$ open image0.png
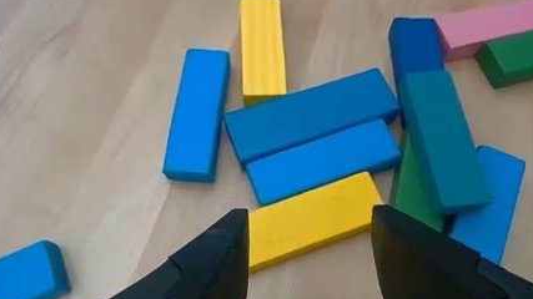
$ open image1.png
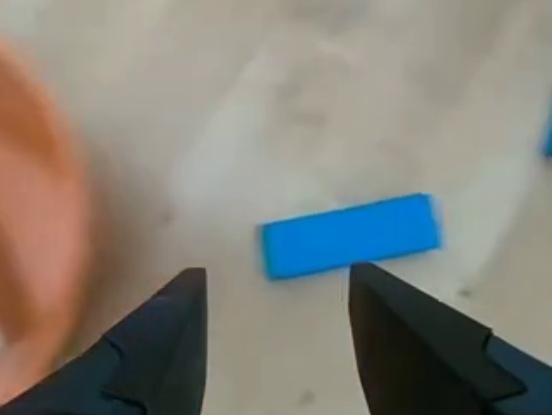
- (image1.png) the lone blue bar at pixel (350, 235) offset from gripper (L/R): 1.7 inches right.
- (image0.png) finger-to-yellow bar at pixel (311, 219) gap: 3.1 inches.
